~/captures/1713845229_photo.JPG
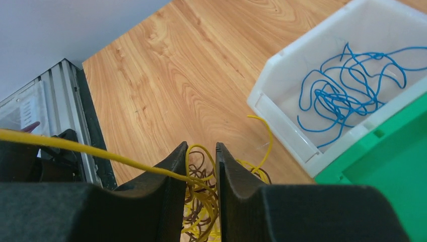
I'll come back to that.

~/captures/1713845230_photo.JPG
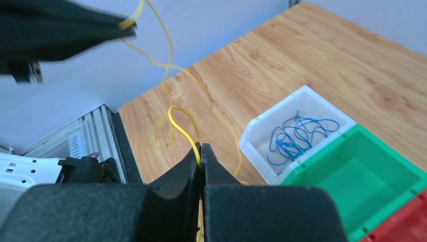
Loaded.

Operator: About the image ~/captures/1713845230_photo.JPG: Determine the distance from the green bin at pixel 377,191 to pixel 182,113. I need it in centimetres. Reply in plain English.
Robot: Roughly 44.4 centimetres in a straight line.
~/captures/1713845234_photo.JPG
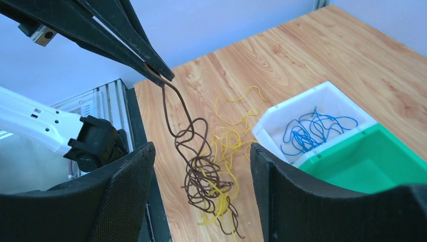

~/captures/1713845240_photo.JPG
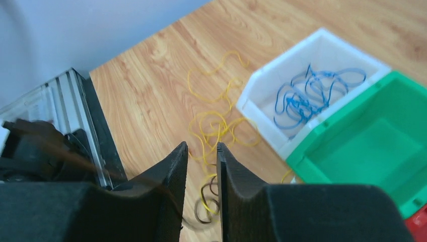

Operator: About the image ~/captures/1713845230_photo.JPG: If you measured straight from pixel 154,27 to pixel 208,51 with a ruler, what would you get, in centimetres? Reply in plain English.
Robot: Around 19.9 centimetres.
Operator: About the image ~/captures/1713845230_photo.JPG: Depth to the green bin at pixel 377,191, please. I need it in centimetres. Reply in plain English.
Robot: Approximately 37.1 centimetres.
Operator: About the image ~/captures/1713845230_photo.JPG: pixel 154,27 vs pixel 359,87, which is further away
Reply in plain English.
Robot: That would be pixel 154,27.
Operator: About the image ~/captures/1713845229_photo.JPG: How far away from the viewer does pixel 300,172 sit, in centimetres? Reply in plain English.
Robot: 25.7 centimetres, roughly.
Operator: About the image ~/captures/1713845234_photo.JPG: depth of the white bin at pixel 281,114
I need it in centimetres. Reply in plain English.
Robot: About 43.7 centimetres from the camera.
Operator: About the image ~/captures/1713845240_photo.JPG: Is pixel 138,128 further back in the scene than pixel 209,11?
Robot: No
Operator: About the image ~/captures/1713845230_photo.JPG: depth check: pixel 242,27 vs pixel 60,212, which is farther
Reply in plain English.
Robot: Pixel 242,27 is more distant.
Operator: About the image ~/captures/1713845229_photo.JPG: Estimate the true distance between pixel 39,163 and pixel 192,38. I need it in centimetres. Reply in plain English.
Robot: Looks like 31.3 centimetres.
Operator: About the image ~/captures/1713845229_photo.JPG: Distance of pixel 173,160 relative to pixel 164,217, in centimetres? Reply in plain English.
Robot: Just about 3.9 centimetres.
